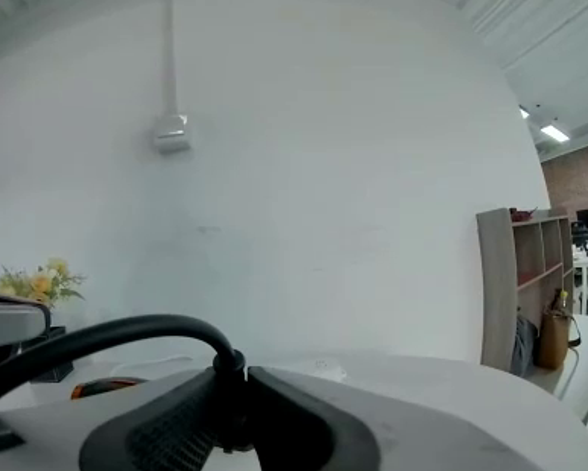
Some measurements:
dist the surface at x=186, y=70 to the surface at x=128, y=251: 58.4 cm
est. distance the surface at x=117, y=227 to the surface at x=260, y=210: 38.0 cm
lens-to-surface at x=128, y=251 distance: 47.4 cm
